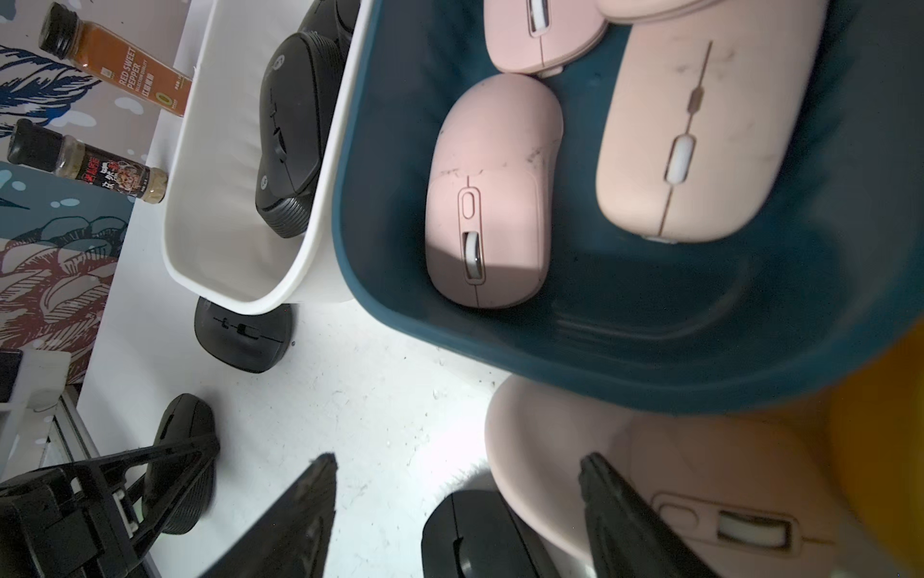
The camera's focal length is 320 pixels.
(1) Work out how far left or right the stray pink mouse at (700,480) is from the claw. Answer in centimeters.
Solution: Looks like 6.9 cm to the right.
